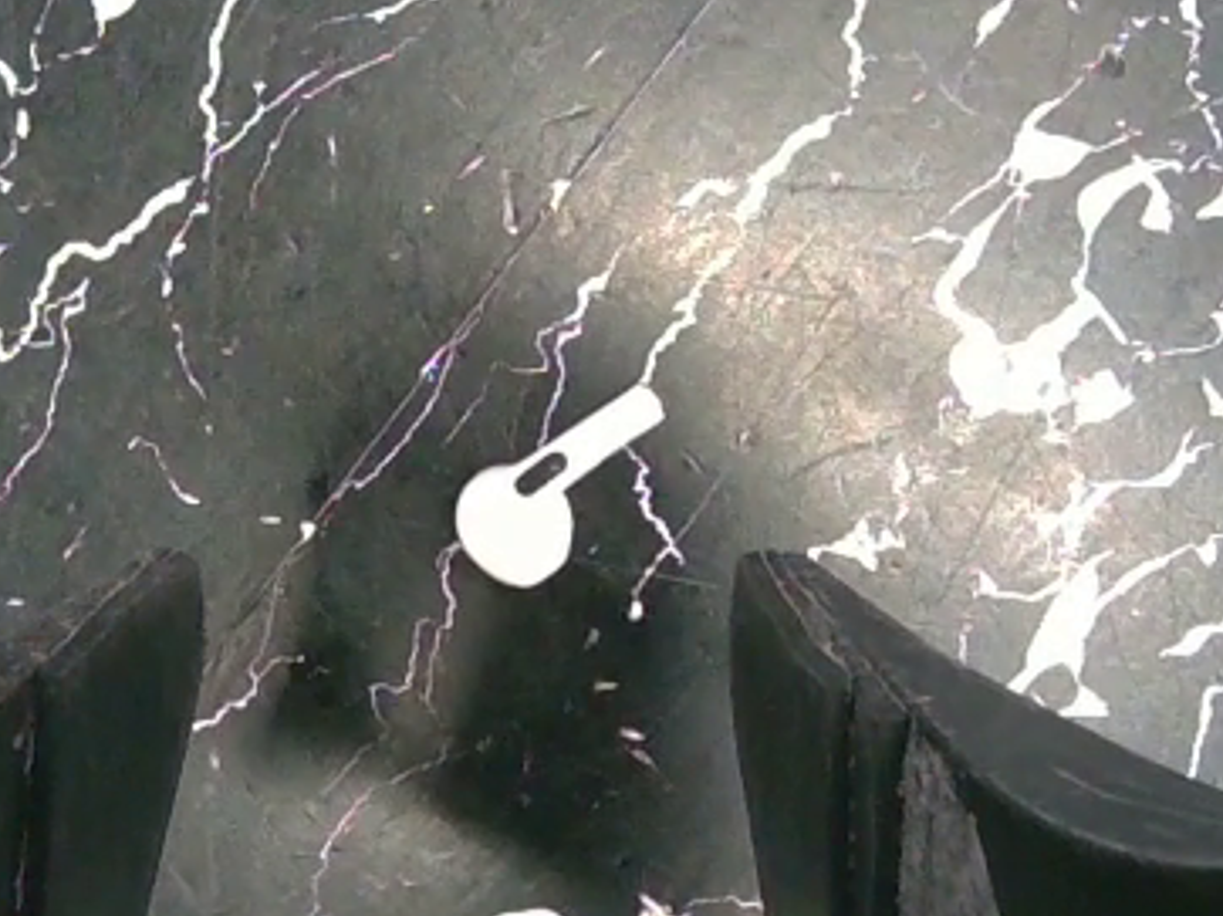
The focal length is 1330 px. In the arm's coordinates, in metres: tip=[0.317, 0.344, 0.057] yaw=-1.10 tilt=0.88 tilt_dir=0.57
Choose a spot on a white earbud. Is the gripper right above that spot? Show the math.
White earbud: at (552, 501)
Where the gripper would land: (501, 542)
Gap right in the image: about 0.007 m
Gap up in the image: about 0.007 m
Image right, in the arm's axes = (cos(yaw), sin(yaw)) = (cos(-1.10), sin(-1.10)) = (0.454, -0.891)
Image up, in the arm's axes = (-sin(yaw), cos(yaw)) = (0.891, 0.454)
Move = gap right * image right + gap up * image up = 0.007 * (0.454, -0.891) + 0.007 * (0.891, 0.454) = (0.009, -0.003) m
New position = tip + move = (0.317, 0.344) + (0.009, -0.003) = (0.326, 0.341) m
Length of the move = sqrt(0.009^2 + (-0.003)^2) = 0.009 m
Lined up (within 0.02 m)? 0.009 < 0.02, so yes
